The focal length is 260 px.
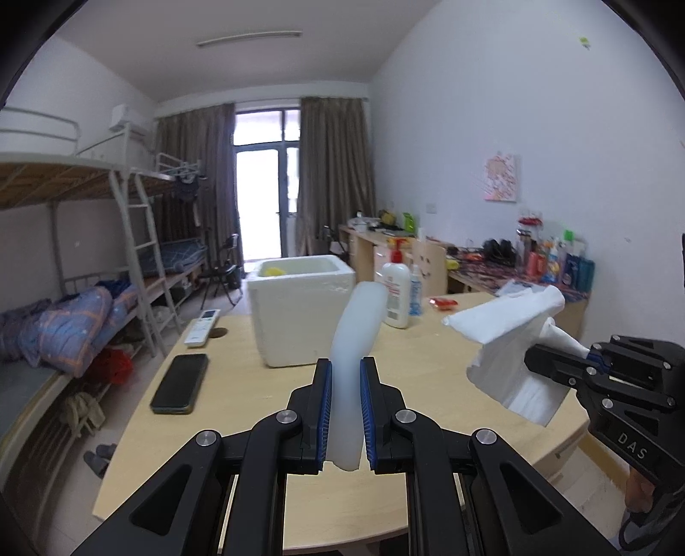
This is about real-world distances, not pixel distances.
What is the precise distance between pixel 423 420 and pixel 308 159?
3.779m

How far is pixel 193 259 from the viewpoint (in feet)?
9.210

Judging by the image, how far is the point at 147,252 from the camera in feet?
8.788

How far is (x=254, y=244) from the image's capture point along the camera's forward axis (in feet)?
12.025

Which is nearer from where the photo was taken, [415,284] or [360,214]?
[415,284]

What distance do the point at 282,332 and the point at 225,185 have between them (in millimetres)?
3522

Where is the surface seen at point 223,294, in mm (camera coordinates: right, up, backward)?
(-1498, 48, -3015)

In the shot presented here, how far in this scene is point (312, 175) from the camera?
333.9 centimetres

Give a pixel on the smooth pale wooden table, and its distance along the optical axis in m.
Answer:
(240, 411), 0.327 m

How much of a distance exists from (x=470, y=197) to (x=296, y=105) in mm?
2992

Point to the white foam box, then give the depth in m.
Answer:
[300,308], 0.406 m

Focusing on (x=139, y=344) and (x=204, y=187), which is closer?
(x=139, y=344)

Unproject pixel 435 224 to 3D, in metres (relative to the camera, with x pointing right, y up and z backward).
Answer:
(0.781, 0.633, -2.128)

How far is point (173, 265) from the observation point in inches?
97.74

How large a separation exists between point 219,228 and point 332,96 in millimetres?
2545

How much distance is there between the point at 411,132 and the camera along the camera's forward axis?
224.2 centimetres

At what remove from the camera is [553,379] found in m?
0.118

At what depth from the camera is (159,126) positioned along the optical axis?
255.9 cm

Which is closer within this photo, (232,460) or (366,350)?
(232,460)
